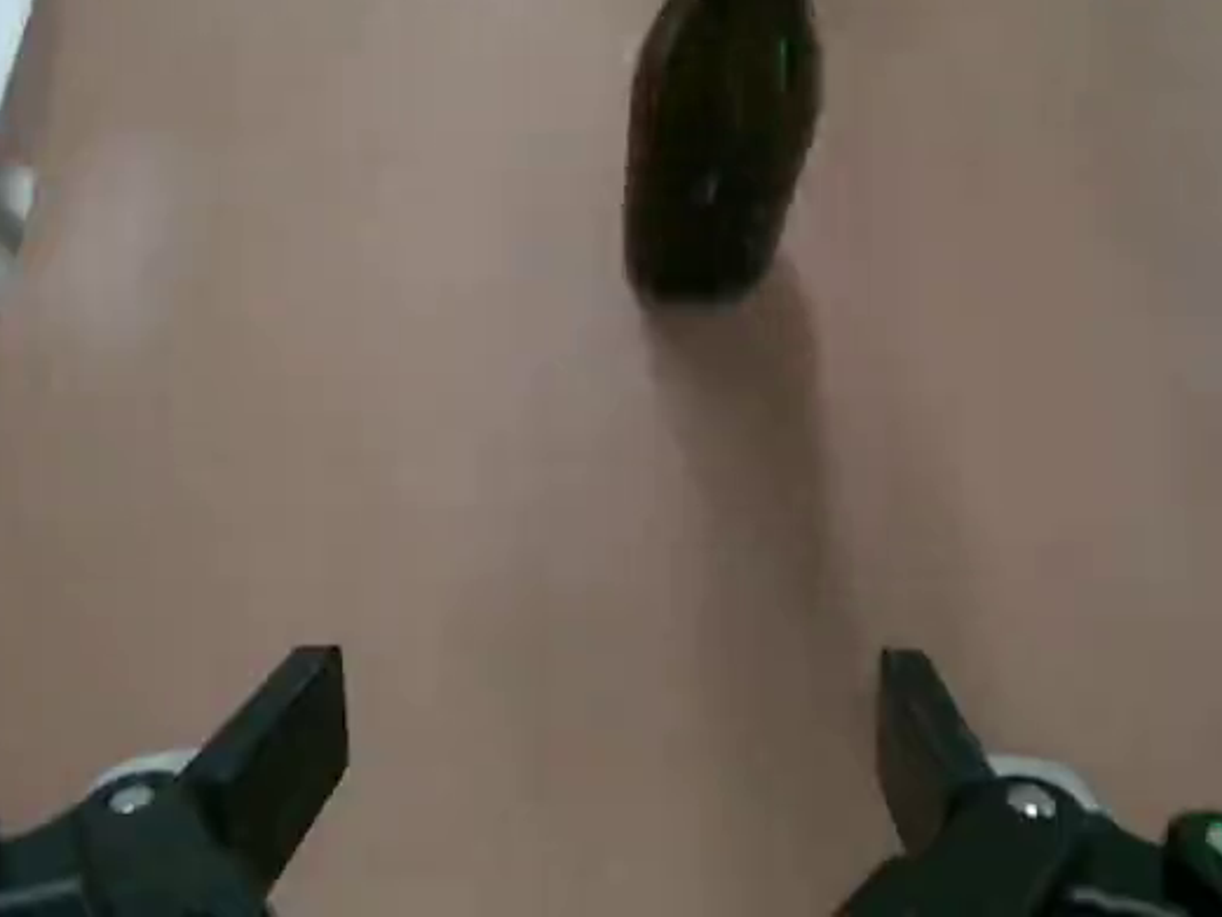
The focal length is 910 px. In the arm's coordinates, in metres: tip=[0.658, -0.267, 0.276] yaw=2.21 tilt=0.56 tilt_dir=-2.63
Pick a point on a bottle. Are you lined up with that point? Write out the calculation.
Bottle: at (725, 71)
Spot straight below the gripper: (607, 736)
Gap right in the picture ≈ 0.040 m
Gap up in the picture ≈ 0.246 m
Picture right, in the arm's axes = (cos(yaw), sin(yaw)) = (cos(2.21), sin(2.21)) = (-0.597, 0.803)
Picture up, in the arm's axes = (-sin(yaw), cos(yaw)) = (-0.803, -0.597)
Move = gap right * picture right + gap up * picture up = 0.040 * (-0.597, 0.803) + 0.246 * (-0.803, -0.597) = (-0.221, -0.115) m
Target = tip + move = (0.658, -0.267) + (-0.221, -0.115) = (0.437, -0.382) m
Length of the move = sqrt((-0.221)^2 + (-0.115)^2) = 0.249 m
Lined up (within 0.02 m)? 0.249 >= 0.02, so no
